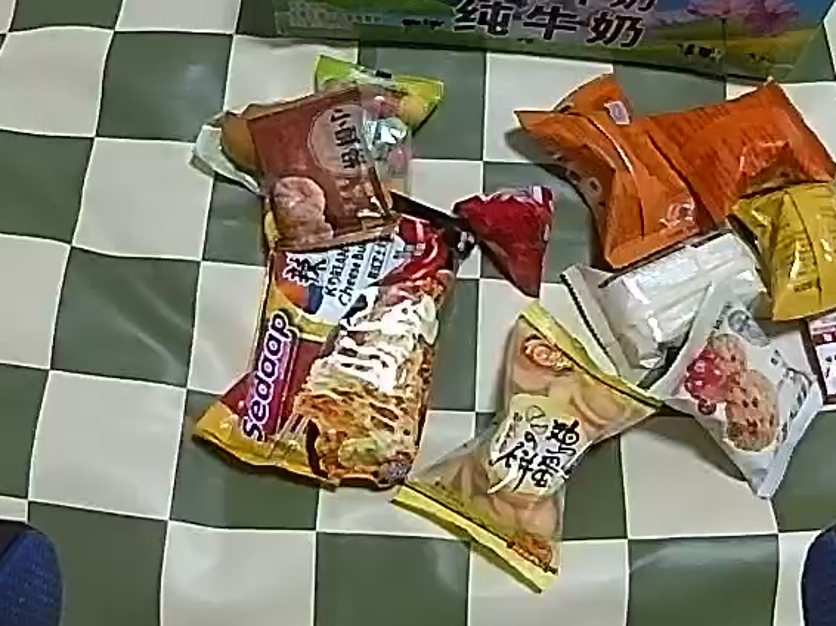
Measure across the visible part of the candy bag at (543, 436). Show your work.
Real size ≈ 9.7 cm
Opposite edges: (470, 541), (594, 364)
Apparent size = √((594 − 470)² + (541 − 364)²) = 216 px
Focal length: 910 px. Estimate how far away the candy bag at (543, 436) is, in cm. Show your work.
Depth = focal length × real size ÷ apparent size = 910 × 9.7 ÷ 216 = 40.9 cm
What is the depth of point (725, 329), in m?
0.408
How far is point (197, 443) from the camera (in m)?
0.399
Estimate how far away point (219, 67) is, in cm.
49.8
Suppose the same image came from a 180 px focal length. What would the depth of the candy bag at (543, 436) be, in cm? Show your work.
Depth = focal length × real size ÷ apparent size = 180 × 9.7 ÷ 216 = 8.1 cm
